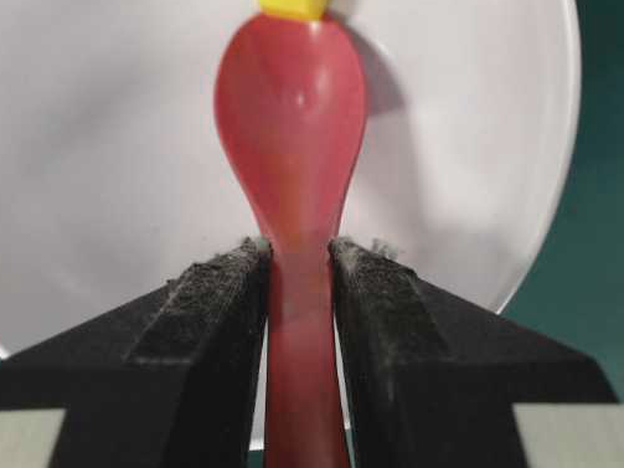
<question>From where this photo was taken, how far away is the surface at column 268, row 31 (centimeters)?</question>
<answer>20.7 cm</answer>
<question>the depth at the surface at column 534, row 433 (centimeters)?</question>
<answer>7.7 cm</answer>
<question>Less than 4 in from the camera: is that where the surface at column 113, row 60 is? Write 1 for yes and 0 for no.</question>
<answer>0</answer>
